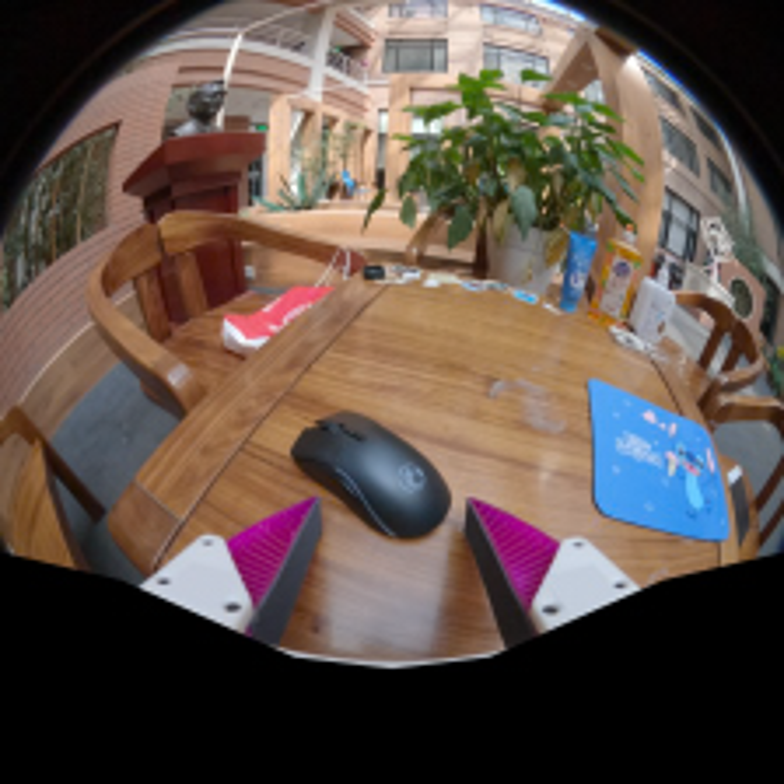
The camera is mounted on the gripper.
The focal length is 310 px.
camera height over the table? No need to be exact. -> The camera is at 19 centimeters.
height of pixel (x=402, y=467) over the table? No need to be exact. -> It's 3 centimeters up.
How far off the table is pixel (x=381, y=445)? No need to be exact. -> Its height is 4 centimeters.
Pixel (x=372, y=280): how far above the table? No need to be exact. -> Its height is 0 centimeters.
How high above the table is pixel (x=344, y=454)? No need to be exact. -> It's 3 centimeters up.
